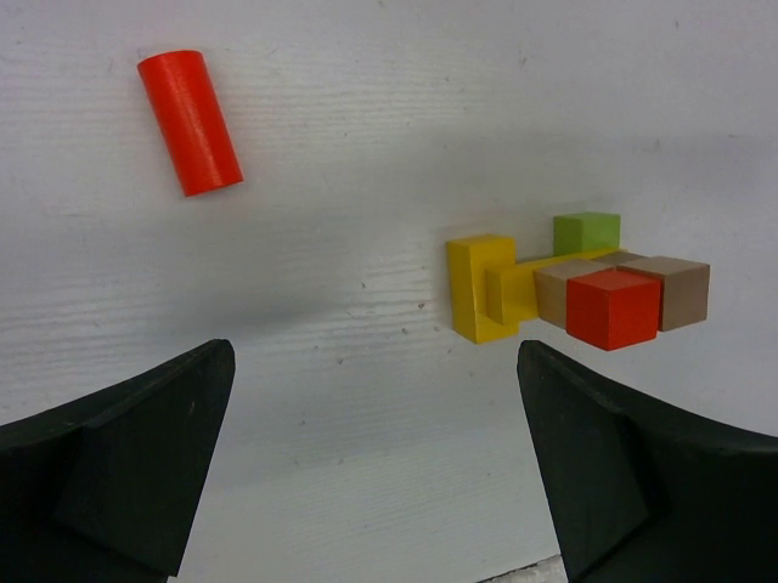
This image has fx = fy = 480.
* **L/R of the yellow block @ 480,286 w.r.t. gripper:** right
* **nearest to tool tip (the green block @ 588,231 vs the loose red cylinder @ 189,120):** the loose red cylinder
* **lens-to-yellow block @ 480,286 distance:** 0.229 meters
* **the red cube @ 614,307 side relative to gripper (left/right):** right
* **end effector to the red cube @ 614,307 axial:** 0.037 meters
